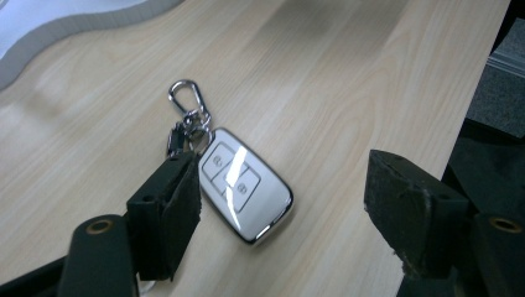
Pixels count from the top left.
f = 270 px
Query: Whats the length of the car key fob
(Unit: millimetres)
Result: Estimated 58 mm.
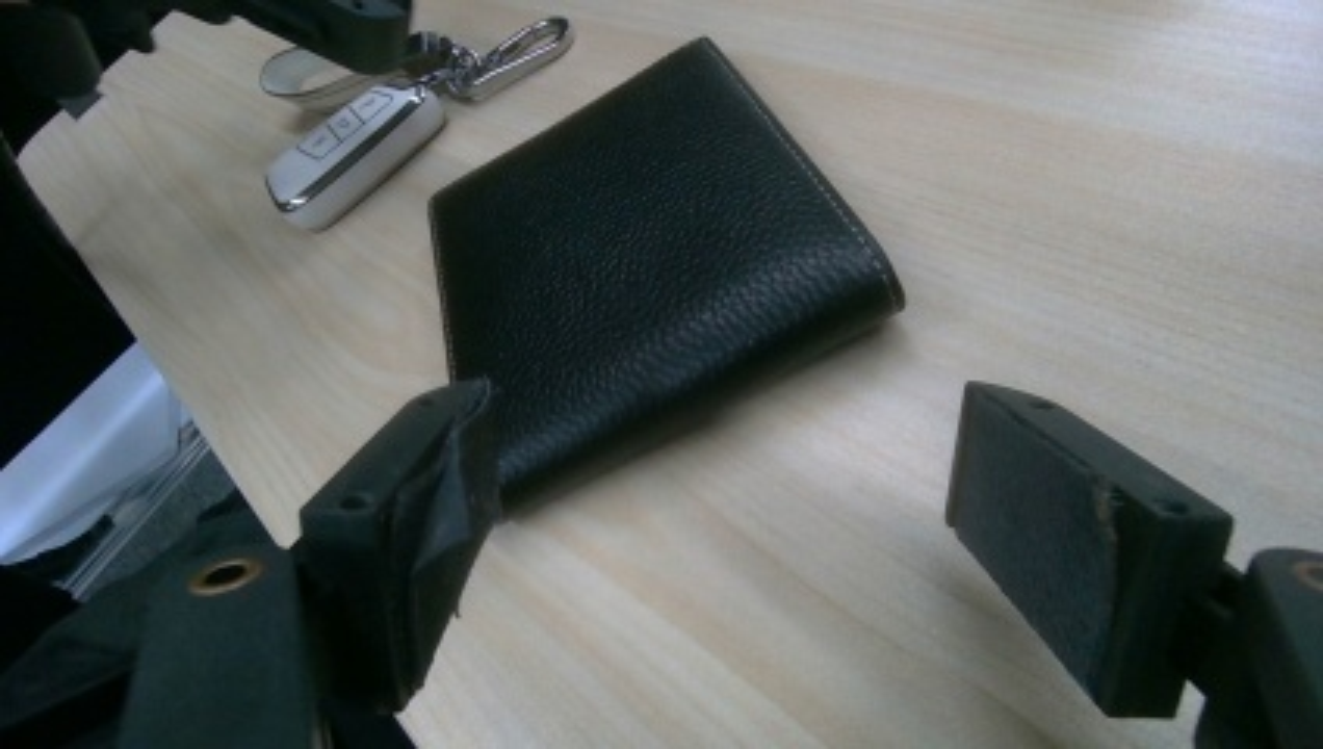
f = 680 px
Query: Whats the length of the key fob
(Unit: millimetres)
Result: Estimated 64 mm.
